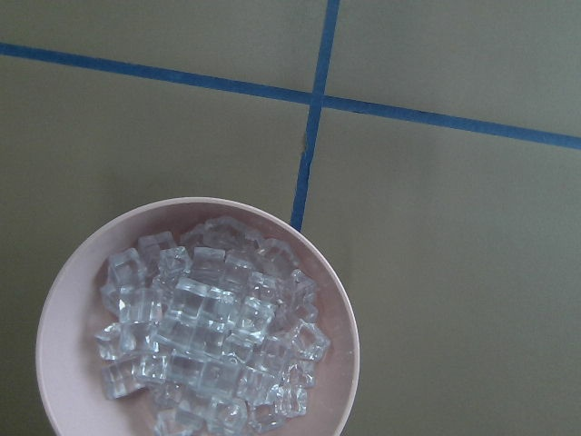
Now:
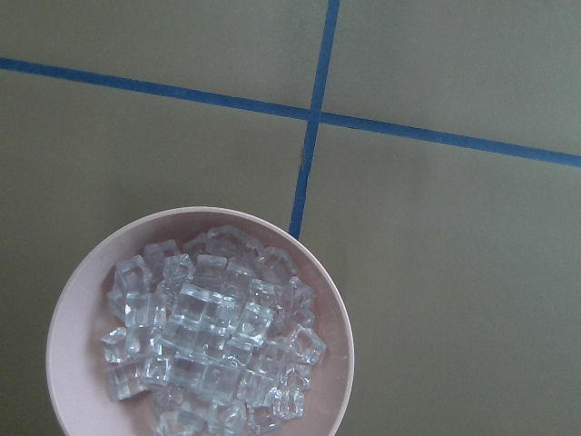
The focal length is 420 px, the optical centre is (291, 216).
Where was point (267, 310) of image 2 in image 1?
[268, 305]
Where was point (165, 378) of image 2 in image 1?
[162, 376]
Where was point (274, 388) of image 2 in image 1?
[276, 385]
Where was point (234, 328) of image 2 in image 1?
[234, 323]
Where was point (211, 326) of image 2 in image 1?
[210, 322]
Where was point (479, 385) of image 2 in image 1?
[489, 381]
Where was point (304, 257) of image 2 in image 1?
[306, 249]
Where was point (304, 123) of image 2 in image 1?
[306, 108]
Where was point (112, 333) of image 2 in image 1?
[106, 329]
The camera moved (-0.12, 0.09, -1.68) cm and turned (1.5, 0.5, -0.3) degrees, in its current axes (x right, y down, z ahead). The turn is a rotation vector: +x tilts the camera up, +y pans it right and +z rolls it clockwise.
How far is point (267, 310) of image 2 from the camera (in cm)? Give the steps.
In image 1: (268, 305)
Lens distortion: small
Without the rotation = (268, 305) rotated by (-1.5, -0.5, 0.3) degrees = (264, 316)
Parallax in y = 316 - 310 = 6 px, too small to triangulate
Estimated depth ≈ 31.8 cm
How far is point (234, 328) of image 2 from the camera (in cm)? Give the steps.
In image 1: (234, 323)
Lens distortion: small
Without the rotation = (234, 323) rotated by (-1.5, -0.5, 0.3) degrees = (229, 335)
Parallax in y = 335 - 328 = 7 px, too small to triangulate
Estimated depth ≈ 31.3 cm
